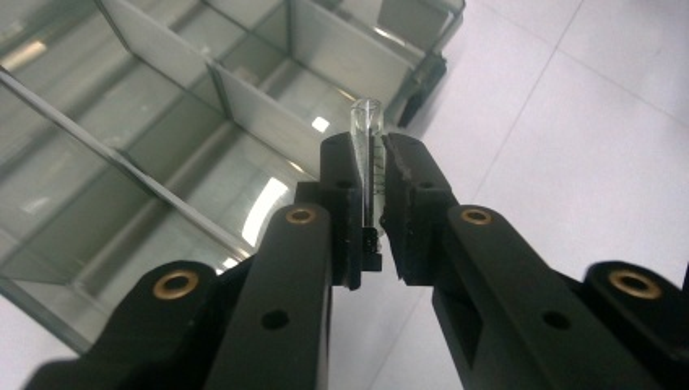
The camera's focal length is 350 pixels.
Depth reading at the point at (371, 241) in cm?
10 centimetres

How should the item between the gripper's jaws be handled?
Grip it gently and avoid squeezing too hard, since it looks like thin glass that could crack.

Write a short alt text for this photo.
A black robotic gripper holds a small clear glass tube beside a clear container with compartments.

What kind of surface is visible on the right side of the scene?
A pale, smooth surface with thin seam lines

